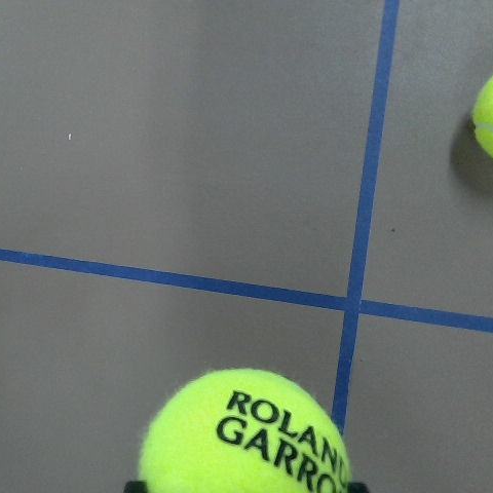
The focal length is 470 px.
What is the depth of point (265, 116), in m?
0.362
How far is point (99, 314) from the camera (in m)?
0.392
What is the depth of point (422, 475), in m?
0.331
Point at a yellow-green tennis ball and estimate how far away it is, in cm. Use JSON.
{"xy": [241, 430], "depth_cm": 13.5}
